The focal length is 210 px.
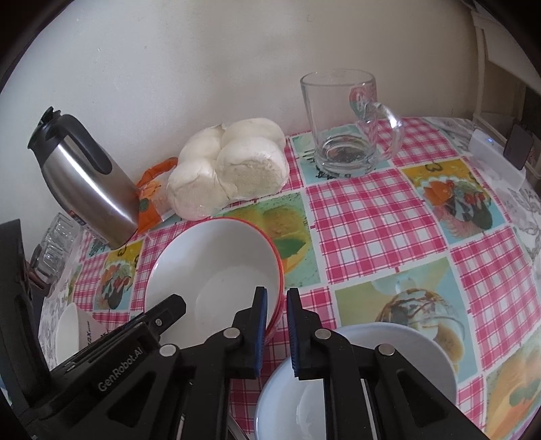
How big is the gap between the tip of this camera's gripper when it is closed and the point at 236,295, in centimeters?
5.6

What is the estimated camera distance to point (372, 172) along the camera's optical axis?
8.76 inches

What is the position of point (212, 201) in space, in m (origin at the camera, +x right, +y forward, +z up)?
(-0.072, 0.233, 0.042)

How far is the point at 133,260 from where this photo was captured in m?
0.262

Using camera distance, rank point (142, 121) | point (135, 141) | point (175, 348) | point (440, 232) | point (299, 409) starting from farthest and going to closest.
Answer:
1. point (135, 141)
2. point (142, 121)
3. point (440, 232)
4. point (299, 409)
5. point (175, 348)

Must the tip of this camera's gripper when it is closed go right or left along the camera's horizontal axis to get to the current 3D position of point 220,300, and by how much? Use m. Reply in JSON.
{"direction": "left", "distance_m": 0.049}

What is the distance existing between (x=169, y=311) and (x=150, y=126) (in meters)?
0.346

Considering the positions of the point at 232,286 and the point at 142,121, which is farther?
the point at 142,121

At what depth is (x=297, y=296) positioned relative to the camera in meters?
0.110

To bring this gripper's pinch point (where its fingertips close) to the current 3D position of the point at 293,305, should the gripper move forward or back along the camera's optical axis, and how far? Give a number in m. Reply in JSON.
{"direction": "back", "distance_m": 0.026}

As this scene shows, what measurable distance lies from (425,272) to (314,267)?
101 millimetres

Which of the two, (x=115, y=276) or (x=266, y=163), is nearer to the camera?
(x=266, y=163)

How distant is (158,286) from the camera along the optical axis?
0.149 metres

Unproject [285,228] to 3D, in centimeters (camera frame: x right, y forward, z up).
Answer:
(1.1, 21.0, 1.0)

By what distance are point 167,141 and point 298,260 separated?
1.113 feet

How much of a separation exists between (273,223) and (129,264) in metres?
0.231

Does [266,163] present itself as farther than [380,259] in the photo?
Yes

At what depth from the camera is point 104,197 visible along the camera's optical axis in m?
0.240

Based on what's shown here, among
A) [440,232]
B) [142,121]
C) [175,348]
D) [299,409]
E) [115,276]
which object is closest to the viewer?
[175,348]

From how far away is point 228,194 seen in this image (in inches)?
9.01

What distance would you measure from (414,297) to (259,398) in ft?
0.451

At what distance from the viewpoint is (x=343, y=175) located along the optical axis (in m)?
0.229

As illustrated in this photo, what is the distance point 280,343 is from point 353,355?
0.332 feet

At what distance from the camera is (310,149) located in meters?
0.278

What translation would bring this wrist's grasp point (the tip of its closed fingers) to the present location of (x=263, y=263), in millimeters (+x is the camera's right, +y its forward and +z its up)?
(-9, 26, 17)

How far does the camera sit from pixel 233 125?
0.758 feet

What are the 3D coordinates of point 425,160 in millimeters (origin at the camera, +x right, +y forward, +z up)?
(200, 205, 102)
